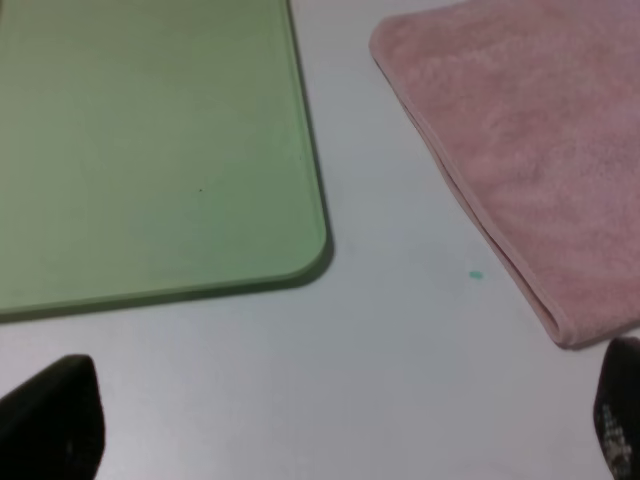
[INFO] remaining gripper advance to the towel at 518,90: 12.5 inches
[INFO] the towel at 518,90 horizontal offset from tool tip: Right: 5.1 inches
